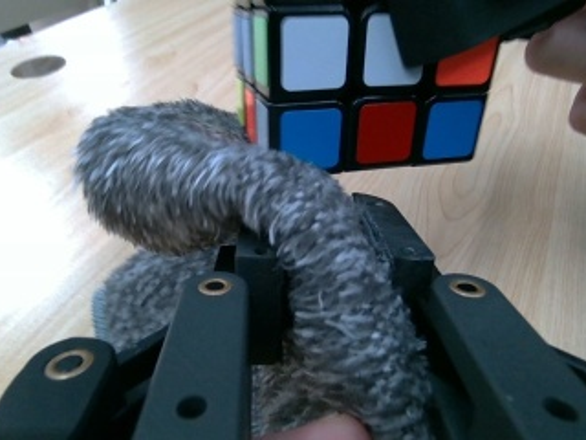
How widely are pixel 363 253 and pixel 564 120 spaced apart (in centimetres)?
28.4

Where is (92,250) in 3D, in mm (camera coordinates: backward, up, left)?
(-202, -16, 105)

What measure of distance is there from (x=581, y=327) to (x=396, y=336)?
145mm

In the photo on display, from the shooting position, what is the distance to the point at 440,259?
19.7 centimetres

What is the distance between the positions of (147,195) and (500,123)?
0.270 metres

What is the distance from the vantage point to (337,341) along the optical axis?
72 mm

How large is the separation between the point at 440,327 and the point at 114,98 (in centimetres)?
32.4

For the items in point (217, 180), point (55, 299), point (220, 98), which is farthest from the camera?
point (220, 98)

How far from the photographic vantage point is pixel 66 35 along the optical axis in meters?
0.419

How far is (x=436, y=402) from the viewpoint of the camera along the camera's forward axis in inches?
2.56

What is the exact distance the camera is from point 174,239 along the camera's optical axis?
0.091m

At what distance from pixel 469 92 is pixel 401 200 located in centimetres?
13.4

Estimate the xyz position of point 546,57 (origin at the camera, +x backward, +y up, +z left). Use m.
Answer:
(-0.144, 0.058, -0.090)

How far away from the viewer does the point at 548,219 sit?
0.216 m

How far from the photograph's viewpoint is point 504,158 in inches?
10.01

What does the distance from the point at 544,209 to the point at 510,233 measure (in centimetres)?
3.1

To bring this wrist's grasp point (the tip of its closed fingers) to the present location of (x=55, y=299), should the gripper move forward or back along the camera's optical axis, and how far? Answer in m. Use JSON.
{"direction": "forward", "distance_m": 0.069}

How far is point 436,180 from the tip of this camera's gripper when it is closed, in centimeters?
15.3

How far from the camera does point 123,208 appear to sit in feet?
0.295

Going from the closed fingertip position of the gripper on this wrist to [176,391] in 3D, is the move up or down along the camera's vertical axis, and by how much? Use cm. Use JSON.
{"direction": "down", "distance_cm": 2.0}

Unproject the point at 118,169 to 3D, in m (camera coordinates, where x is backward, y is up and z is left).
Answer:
(-0.089, 0.011, 0.040)

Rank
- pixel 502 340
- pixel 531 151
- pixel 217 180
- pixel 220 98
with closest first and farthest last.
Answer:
pixel 502 340, pixel 217 180, pixel 531 151, pixel 220 98

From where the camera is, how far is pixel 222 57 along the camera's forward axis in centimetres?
36.7

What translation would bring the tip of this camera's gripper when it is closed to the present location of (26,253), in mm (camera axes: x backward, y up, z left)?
(-88, -16, 144)

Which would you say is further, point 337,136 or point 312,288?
point 337,136
